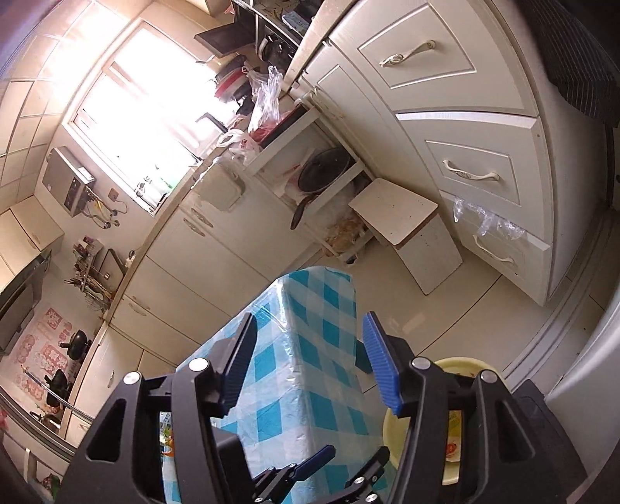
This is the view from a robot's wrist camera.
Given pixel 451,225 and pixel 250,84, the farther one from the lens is pixel 250,84.
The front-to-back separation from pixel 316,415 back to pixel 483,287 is 30 cm.
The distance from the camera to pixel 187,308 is 131 cm.
